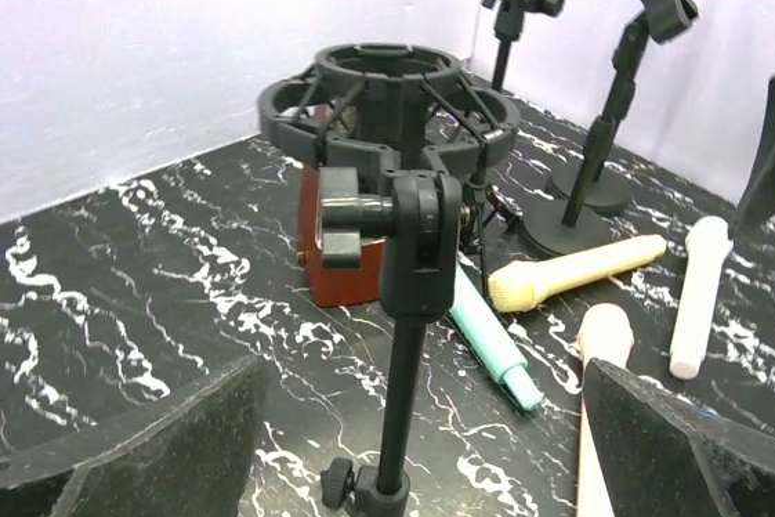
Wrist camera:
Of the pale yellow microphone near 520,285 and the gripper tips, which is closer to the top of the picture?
The pale yellow microphone near 520,285.
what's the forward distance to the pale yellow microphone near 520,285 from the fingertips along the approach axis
10.3 in.
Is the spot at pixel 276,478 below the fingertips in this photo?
Yes.
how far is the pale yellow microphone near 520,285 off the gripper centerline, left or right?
Right 3.3 in.
